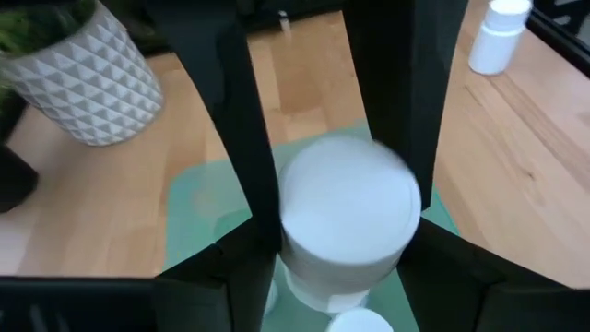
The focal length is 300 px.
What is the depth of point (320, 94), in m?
0.372
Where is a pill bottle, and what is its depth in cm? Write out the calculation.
Location: (346, 226)
Opposite edges: (282, 226), (419, 222)
Apparent span = √((419 - 282)² + (226 - 222)²) = 137 px
Actual span ≈ 3.9 cm
Depth = focal length · actual span / apparent span = 300 · 3.9 / 137 = 8.5 cm
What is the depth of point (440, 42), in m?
0.082
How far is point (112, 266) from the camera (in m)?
0.276
